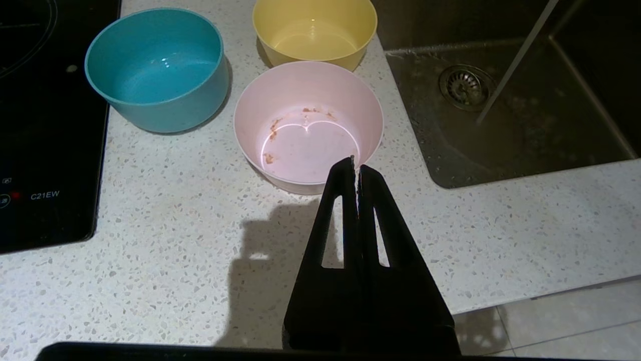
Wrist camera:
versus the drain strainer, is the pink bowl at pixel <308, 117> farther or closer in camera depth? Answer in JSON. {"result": "closer"}
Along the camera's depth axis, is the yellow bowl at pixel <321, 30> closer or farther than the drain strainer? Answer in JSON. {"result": "closer"}
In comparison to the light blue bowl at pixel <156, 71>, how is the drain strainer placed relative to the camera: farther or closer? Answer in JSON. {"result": "farther"}
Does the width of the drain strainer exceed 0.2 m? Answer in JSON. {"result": false}
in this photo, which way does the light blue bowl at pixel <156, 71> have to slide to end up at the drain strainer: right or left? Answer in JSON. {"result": "right"}
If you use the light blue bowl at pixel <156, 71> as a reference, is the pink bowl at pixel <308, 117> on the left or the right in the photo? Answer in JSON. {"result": "right"}
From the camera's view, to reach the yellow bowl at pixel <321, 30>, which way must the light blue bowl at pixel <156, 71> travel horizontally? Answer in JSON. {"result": "right"}
